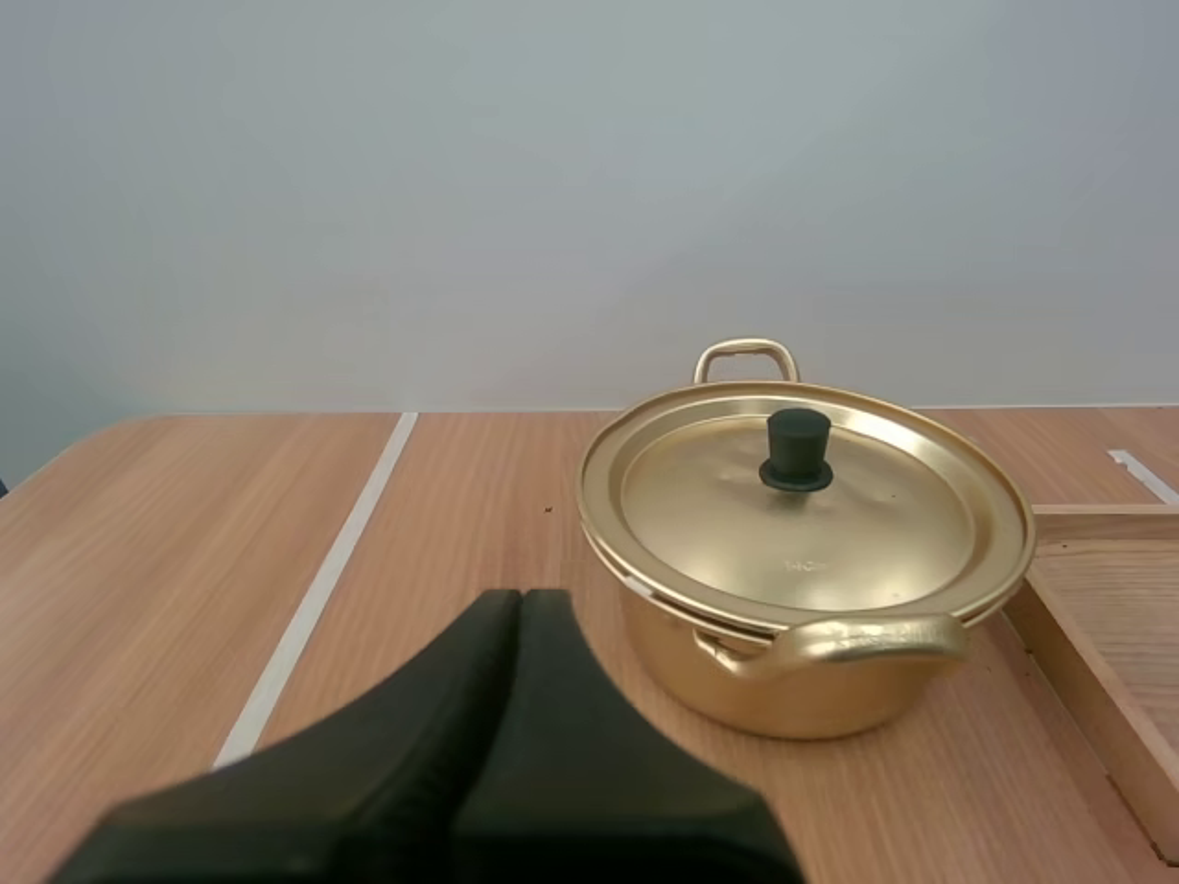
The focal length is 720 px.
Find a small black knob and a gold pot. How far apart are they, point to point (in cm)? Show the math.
Small black knob: pixel (800, 431), depth ≈ 26.3 cm
Gold pot: pixel (807, 542), depth ≈ 24.6 cm
Gap in the image plane ≈ 3.8 cm
Depth gap = 26.3 - 24.6 = 1.7 cm
Total distance = √(gap in the image plane² + depth gap²) = √(3.8² + 1.7²) = 4.2 cm
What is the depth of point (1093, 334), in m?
0.456
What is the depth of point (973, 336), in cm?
45.9
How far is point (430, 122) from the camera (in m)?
0.398
